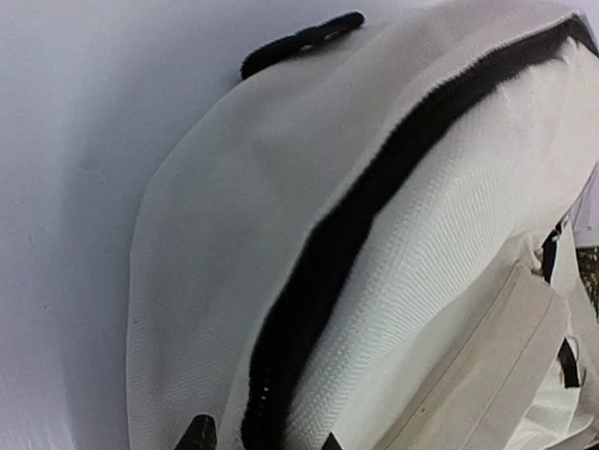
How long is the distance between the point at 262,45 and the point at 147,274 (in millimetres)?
104

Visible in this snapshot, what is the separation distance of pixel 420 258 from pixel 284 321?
0.099 feet

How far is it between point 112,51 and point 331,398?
0.131 m

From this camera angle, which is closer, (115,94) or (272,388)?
(272,388)

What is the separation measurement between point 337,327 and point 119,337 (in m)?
0.084

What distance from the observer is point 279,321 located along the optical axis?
3.04 inches

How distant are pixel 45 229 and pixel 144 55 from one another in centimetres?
7.2

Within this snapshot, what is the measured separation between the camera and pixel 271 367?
76mm

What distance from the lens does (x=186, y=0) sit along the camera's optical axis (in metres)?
0.144

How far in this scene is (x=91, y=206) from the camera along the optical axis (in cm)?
11.9

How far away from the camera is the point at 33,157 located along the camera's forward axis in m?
0.108

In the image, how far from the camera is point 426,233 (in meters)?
0.079

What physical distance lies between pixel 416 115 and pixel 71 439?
14.1cm

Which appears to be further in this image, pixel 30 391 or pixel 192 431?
pixel 30 391

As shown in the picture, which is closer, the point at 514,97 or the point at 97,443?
the point at 514,97

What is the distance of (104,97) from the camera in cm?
12.3

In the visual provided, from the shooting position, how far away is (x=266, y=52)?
154 millimetres

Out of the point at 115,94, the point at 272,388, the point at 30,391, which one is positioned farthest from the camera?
the point at 115,94

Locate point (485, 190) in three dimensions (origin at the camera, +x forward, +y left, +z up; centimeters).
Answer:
(8.7, -4.3, 0.8)

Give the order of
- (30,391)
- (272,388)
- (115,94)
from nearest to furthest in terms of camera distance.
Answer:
(272,388) → (30,391) → (115,94)

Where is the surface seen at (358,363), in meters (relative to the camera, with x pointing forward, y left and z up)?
(0.075, -0.012, -0.027)

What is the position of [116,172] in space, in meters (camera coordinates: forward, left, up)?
(0.125, 0.061, 0.018)

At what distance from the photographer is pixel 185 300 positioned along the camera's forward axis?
11.1 cm
